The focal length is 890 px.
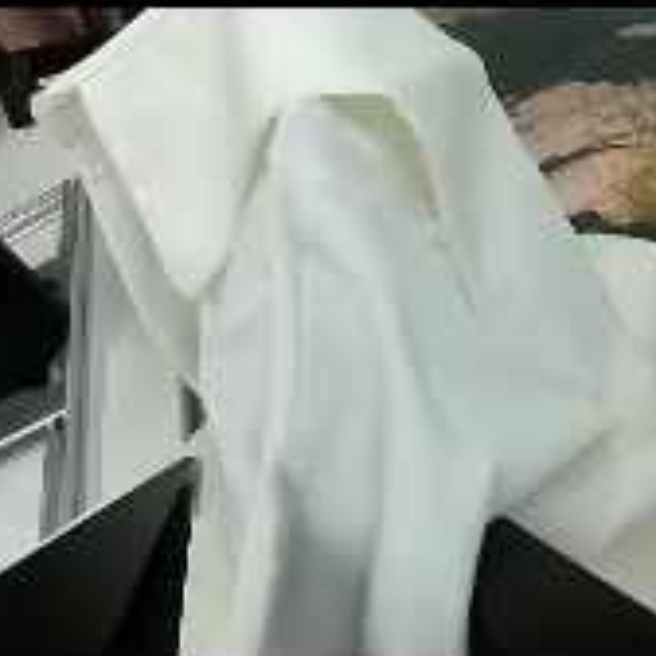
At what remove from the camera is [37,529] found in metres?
0.572

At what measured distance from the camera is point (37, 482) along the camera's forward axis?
23.69 inches

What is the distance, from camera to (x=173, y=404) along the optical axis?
1.951ft

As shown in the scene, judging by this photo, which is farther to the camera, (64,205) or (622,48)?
(64,205)

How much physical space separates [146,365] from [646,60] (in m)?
0.385

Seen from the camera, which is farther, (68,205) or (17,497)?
(68,205)

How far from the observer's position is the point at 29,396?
652 millimetres

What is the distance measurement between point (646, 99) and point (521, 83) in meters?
0.096

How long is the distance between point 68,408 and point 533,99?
0.381m

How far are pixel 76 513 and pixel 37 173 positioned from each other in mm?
485

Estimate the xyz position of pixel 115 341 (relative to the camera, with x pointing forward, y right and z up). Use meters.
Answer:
(0.675, -0.161, -0.010)

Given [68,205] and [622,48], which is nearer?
[622,48]

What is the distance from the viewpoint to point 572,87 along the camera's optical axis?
597 millimetres

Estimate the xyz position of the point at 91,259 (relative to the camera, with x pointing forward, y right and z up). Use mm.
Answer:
(766, -203, 59)

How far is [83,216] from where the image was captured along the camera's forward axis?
0.815 meters

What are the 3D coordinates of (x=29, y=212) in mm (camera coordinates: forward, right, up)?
(881, -294, 114)

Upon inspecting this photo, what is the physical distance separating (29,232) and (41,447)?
0.303m

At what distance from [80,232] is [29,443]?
23.3 cm

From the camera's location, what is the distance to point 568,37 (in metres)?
0.637

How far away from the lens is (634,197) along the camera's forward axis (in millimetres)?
508

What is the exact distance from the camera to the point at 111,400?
2.064 ft
